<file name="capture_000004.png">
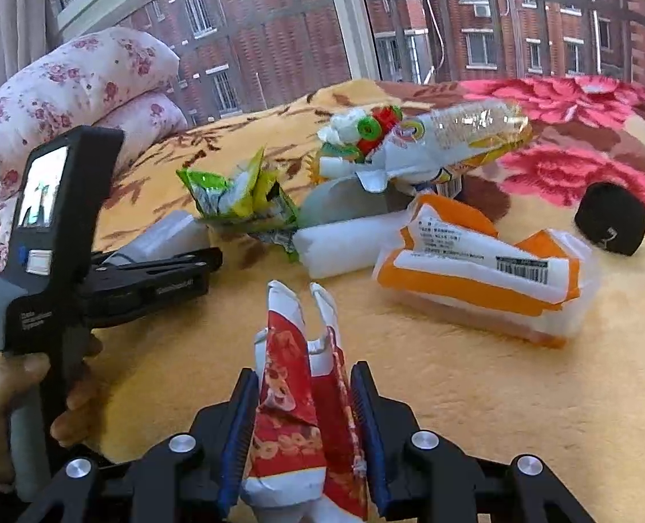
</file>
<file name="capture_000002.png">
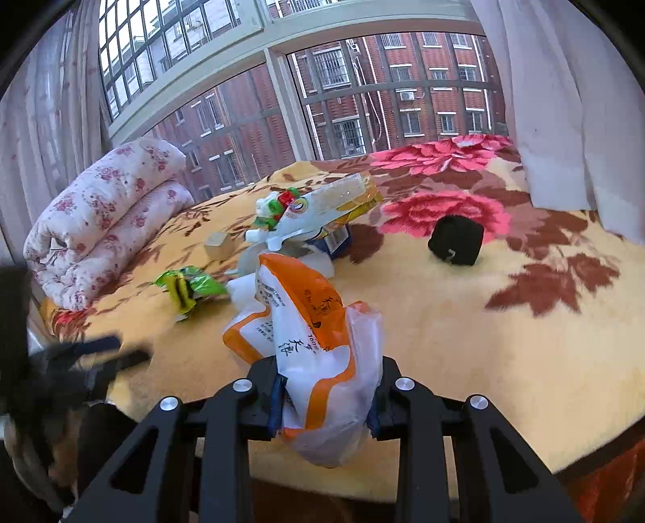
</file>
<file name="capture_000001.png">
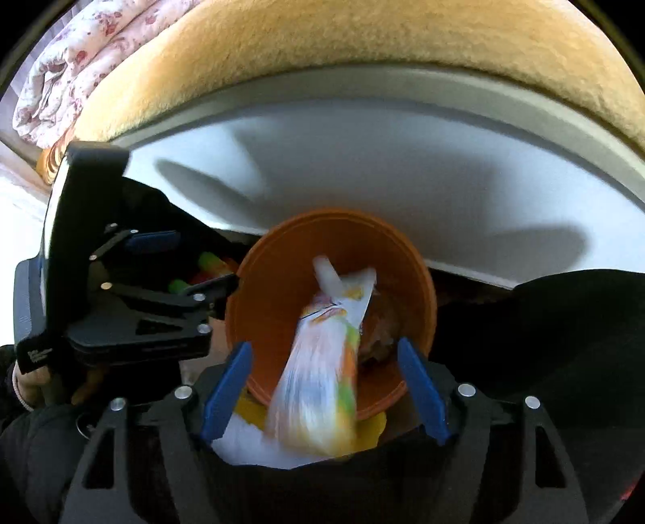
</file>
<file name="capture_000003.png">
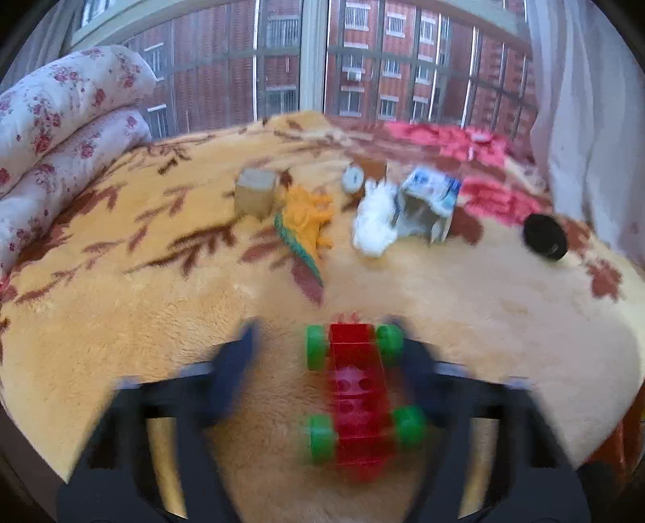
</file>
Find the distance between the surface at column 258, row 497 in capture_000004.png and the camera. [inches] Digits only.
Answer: 2.8
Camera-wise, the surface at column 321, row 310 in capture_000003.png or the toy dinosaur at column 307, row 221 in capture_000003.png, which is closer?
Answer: surface at column 321, row 310 in capture_000003.png
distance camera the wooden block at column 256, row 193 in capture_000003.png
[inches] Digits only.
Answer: 8.5
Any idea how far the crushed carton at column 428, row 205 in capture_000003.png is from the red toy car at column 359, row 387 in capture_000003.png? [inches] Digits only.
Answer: 6.9
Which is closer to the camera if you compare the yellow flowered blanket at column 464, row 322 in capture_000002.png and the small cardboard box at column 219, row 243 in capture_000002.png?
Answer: yellow flowered blanket
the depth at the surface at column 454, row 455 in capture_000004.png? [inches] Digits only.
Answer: 2.7
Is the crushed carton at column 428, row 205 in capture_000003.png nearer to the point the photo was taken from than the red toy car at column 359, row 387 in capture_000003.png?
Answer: no
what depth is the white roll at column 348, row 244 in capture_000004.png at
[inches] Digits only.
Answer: 8.8
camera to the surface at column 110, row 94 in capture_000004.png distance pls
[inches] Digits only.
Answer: 21.4
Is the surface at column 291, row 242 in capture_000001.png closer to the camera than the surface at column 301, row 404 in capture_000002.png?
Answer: no
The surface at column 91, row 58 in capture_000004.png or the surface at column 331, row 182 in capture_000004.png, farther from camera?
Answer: surface at column 91, row 58 in capture_000004.png
